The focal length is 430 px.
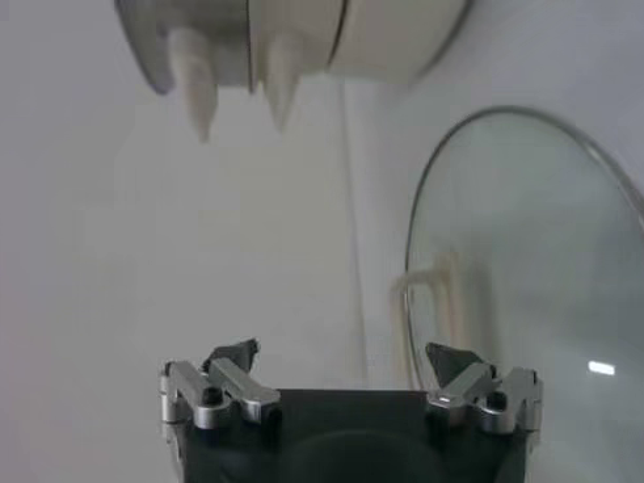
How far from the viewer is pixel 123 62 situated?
23.39 inches

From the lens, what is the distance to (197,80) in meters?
0.265

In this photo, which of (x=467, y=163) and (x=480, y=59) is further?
(x=467, y=163)

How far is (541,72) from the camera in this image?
24.0cm

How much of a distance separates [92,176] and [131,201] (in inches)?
2.44

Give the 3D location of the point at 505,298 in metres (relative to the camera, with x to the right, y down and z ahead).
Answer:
(0.126, 0.039, 0.293)

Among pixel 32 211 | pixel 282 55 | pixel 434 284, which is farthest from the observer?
pixel 32 211

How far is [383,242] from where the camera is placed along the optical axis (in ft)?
1.712

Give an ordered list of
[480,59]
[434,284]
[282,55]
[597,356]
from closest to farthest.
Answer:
[597,356] → [282,55] → [480,59] → [434,284]

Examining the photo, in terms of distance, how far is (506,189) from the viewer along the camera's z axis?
0.279 meters

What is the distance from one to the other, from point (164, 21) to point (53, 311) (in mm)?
492

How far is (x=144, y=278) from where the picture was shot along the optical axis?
23.56 inches

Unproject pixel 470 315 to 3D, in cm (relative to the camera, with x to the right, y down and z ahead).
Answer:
(11.7, 5.9, 34.0)

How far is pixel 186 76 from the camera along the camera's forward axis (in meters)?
0.263

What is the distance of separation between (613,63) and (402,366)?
37.5cm

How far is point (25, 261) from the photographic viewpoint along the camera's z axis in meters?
0.582

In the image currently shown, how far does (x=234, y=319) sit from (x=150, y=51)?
417 millimetres

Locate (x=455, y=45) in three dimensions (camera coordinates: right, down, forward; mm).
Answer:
(100, -146, 319)

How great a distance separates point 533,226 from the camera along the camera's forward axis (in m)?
0.259

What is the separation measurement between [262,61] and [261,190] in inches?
13.72

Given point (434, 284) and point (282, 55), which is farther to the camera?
point (434, 284)

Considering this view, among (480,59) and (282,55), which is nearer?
(282,55)

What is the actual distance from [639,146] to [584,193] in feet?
0.117
